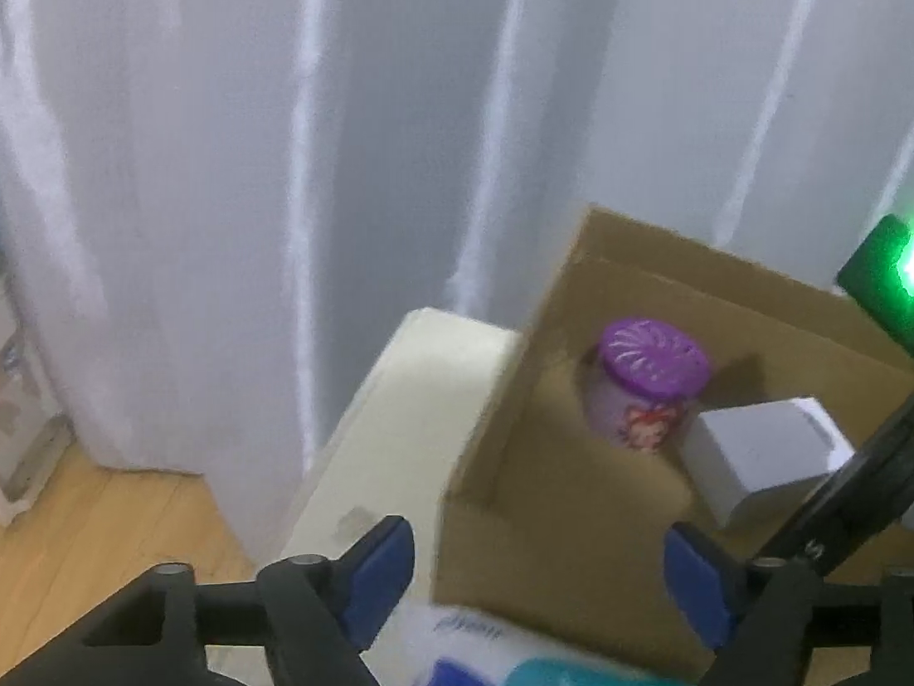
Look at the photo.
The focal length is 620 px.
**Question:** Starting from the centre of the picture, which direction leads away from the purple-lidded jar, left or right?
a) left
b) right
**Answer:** a

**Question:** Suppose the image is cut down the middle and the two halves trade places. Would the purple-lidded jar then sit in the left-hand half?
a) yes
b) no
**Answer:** a

